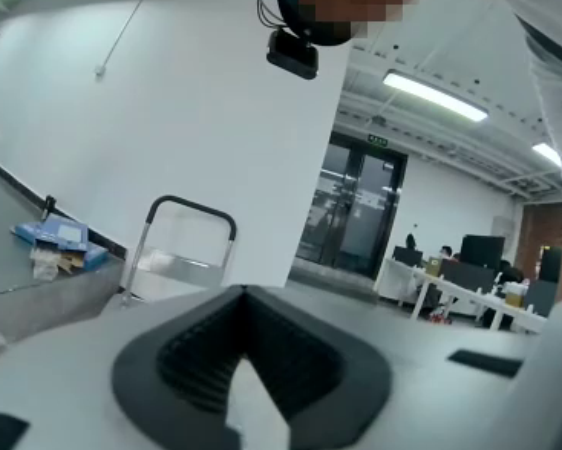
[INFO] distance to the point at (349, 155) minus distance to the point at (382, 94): 1.4 metres
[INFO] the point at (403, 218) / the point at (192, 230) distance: 3.9 metres
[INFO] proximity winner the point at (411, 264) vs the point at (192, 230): the point at (192, 230)
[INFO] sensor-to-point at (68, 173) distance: 1.3 metres
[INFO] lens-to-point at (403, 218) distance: 4.1 metres
